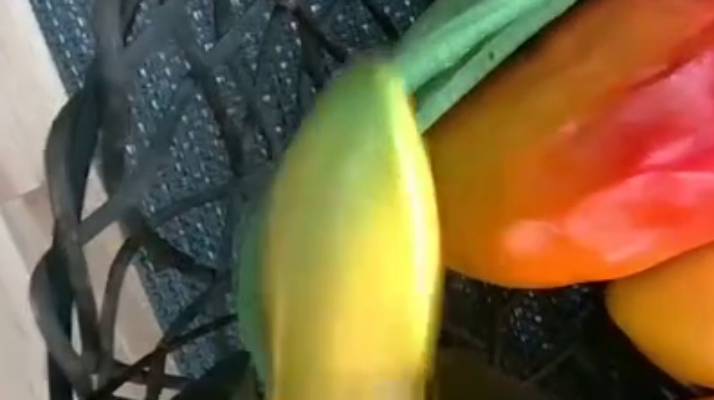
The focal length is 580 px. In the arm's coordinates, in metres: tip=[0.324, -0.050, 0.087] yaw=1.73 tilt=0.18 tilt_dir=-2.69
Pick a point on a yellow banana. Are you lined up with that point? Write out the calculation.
Yellow banana: pixel (343, 272)
Where the gripper would land: (354, 370)
Error right in the picture ≈ -0.002 m
Error up in the picture ≈ 0.021 m
Picture right, in the arm's axes = (cos(yaw), sin(yaw)) = (cos(1.73), sin(1.73)) = (-0.159, 0.987)
Picture up, in the arm's axes = (-sin(yaw), cos(yaw)) = (-0.987, -0.159)
Move = error right × picture right + error up × picture up = -0.002 × (-0.159, 0.987) + 0.021 × (-0.987, -0.159) = (-0.020, -0.005) m
Target = tip + move = (0.324, -0.050) + (-0.020, -0.005) = (0.304, -0.055) m
Distance to move = √((-0.020)² + (-0.005)²) = 0.021 m
Lined up (within 0.02 m)? 0.021 ≥ 0.02, so no
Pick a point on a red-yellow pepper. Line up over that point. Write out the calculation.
Red-yellow pepper: pixel (684, 110)
Where the gripper would land: (354, 370)
Error right in the picture ≈ 0.066 m
Error up in the picture ≈ 0.049 m
Picture right, in the arm's axes = (cos(yaw), sin(yaw)) = (cos(1.73), sin(1.73)) = (-0.159, 0.987)
Picture up, in the arm's axes = (-sin(yaw), cos(yaw)) = (-0.987, -0.159)
Move = error right × picture right + error up × picture up = 0.066 × (-0.159, 0.987) + 0.049 × (-0.987, -0.159) = (-0.059, 0.057) m
Target = tip + move = (0.324, -0.050) + (-0.059, 0.057) = (0.265, 0.007) m
Distance to move = √((-0.059)² + 0.057²) = 0.082 m
Lined up before the move (within 0.02 m)? 0.082 ≥ 0.02, so no
